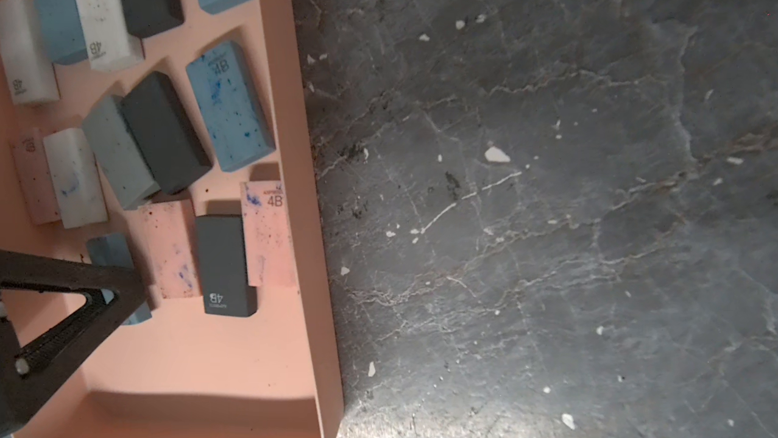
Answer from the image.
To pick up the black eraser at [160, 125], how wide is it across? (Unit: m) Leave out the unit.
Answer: 0.028
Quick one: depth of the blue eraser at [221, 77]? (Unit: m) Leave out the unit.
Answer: 0.175
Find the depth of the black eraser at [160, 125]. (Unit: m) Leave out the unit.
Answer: 0.187
